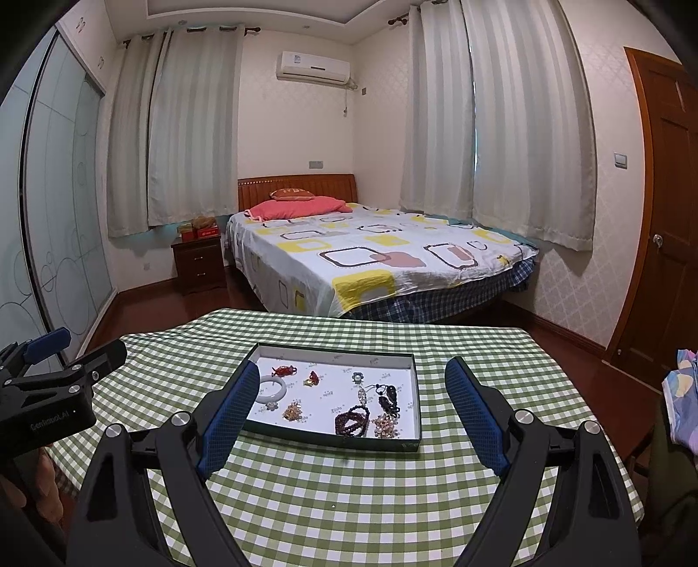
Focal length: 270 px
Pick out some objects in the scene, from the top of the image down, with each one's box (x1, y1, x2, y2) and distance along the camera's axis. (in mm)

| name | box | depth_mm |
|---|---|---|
| gray striped curtain | [400, 0, 475, 219] | 1878 |
| gray striped curtain | [147, 25, 244, 226] | 1905 |
| white air conditioner | [277, 51, 350, 85] | 2168 |
| bed | [226, 174, 537, 323] | 947 |
| red pillow | [270, 188, 315, 201] | 2320 |
| red pillow | [245, 196, 352, 222] | 2192 |
| wooden nightstand | [171, 235, 226, 294] | 2092 |
| shallow jewelry box | [241, 343, 421, 451] | 479 |
| red cord bracelet | [271, 366, 297, 377] | 501 |
| white bangle bracelet | [256, 376, 287, 404] | 435 |

